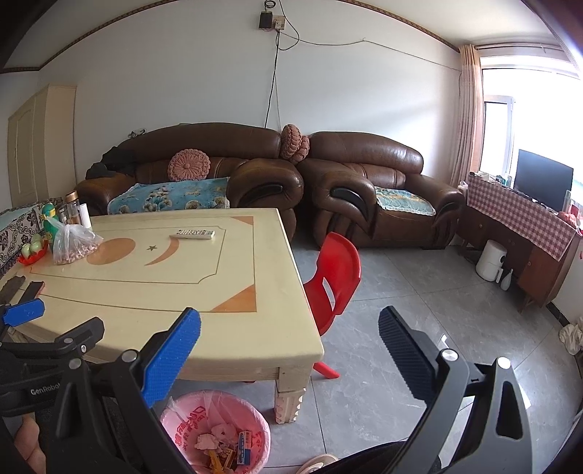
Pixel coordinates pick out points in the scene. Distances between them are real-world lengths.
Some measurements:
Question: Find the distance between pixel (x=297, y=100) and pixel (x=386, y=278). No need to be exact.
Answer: about 6 feet

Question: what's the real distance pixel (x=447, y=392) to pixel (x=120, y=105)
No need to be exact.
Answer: about 9 feet

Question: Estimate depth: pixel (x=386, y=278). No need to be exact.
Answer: about 4 feet

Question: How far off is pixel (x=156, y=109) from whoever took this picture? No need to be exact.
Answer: about 5 feet

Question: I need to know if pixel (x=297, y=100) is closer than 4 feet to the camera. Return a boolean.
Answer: false

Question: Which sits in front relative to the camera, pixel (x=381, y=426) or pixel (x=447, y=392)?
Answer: pixel (x=447, y=392)

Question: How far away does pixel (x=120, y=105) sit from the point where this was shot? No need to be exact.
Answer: about 5 feet

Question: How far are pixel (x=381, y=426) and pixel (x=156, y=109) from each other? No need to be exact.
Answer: about 9 feet

